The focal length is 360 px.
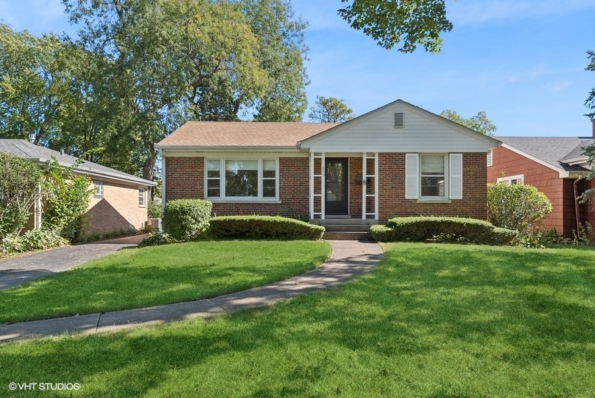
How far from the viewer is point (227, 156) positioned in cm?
1312

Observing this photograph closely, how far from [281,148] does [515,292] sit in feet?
29.9

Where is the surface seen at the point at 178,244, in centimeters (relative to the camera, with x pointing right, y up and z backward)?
(-341, -130, -1019)

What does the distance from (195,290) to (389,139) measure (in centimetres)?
926

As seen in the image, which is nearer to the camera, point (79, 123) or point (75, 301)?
point (75, 301)

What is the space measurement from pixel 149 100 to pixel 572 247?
2189 centimetres

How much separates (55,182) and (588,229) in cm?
1769

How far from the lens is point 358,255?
27.0 feet

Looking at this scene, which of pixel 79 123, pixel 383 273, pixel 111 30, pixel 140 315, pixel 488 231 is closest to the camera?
pixel 140 315

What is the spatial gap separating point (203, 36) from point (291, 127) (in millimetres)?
10534

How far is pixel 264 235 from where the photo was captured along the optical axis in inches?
432

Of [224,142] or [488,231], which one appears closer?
[488,231]

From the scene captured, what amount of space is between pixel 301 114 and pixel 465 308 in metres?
25.8

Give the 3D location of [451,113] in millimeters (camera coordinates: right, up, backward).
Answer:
(14463, 7993, -33344)

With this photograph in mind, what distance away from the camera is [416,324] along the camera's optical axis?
4.01 m

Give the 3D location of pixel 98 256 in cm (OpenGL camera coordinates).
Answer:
(-515, -148, -919)

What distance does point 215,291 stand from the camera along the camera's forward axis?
5332 millimetres

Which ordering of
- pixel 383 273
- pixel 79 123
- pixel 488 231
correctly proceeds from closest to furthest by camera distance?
pixel 383 273, pixel 488 231, pixel 79 123

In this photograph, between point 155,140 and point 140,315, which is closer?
point 140,315

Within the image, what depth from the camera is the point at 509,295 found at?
16.7 feet

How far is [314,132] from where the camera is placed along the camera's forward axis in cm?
1518

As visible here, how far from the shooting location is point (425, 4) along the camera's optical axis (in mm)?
8883

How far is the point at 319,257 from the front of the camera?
779cm
